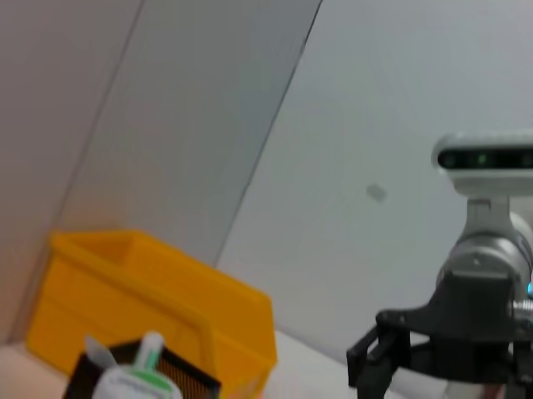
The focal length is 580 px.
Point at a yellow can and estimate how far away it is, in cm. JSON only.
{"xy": [143, 294], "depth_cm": 51.4}
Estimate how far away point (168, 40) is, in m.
0.605
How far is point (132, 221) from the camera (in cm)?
66.9
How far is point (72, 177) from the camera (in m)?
0.552
